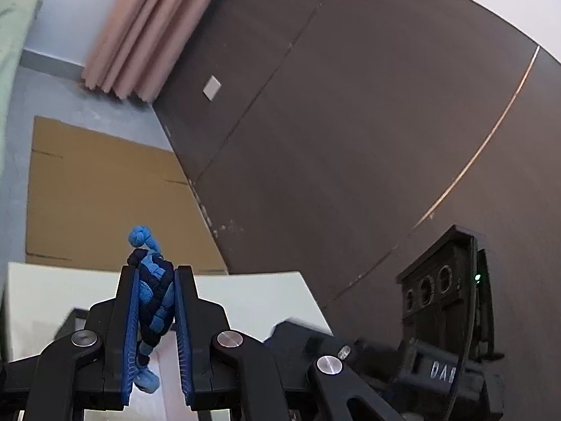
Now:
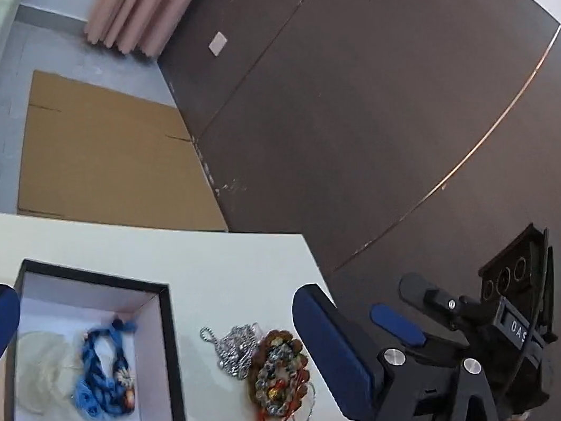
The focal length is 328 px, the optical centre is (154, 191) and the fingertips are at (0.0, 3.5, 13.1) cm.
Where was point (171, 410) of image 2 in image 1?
out of view
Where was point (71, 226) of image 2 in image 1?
[98, 276]
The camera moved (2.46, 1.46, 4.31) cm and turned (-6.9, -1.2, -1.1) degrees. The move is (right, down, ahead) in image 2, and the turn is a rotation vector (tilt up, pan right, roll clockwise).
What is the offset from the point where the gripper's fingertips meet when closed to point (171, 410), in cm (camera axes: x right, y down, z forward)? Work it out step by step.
Match in image 1: out of view, so can't triangulate
Depth by eye ~ 17.6 cm
Right of the camera ~ 1.1 cm
Down from the camera ~ 14.1 cm
Offset = (right, down, depth) - fingertips = (1.1, 14.1, 17.6) - (0.0, 3.5, 13.1) = (1.1, 10.6, 4.5) cm
Between the fingers? no
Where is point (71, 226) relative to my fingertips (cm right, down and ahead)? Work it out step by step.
Match in image 1: (98, 276)
Lens distortion: small
Without the rotation = (98, 276) rotated by (6.9, 1.2, 1.1) degrees = (105, 234)
Parallax in x = 105 - 71 = 34 px
Pixels from centre = 105 - 154 = -49 px
Depth = (focal length * move right - pixels from centre * move ahead) / parallax = (328 * 2.46 - (-49) * 4.31) / 34 = (806.88 - (-211.19)) / 34 = 1018.07 / 34 = 29.9 cm
Right of the camera = (x - centre x) * depth / focal length = (71 - 154) * 29.9 / 328 = -7.6 cm
Down from the camera = (y - centre y) * depth / focal length = (226 - 191) * 29.9 / 328 = 3.2 cm
Offset = (right, down, depth) - fingertips = (-7.6, 3.2, 29.9) - (0.0, 3.5, 13.1) = (-7.6, -0.3, 16.8) cm
Between the fingers? no
